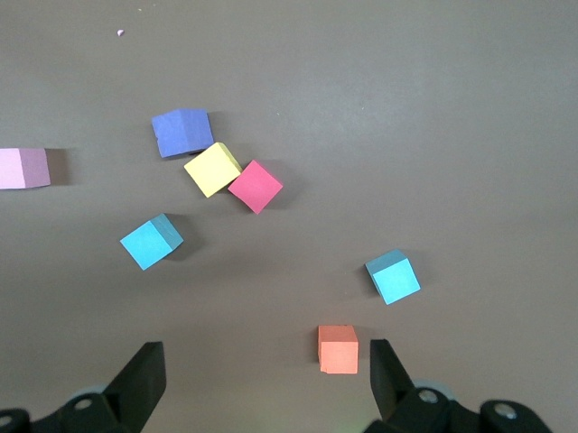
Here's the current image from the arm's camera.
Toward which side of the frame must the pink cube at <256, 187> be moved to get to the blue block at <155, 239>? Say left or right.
Left.
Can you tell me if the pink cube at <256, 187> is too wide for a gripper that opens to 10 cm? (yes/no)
No.
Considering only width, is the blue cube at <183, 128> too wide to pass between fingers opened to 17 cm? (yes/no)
No.
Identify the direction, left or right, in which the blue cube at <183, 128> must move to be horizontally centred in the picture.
Right.
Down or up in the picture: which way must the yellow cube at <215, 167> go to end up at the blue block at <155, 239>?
Down.
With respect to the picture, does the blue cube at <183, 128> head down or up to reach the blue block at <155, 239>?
Down.
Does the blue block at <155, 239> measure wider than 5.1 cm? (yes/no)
Yes.
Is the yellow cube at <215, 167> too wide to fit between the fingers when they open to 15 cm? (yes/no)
No.
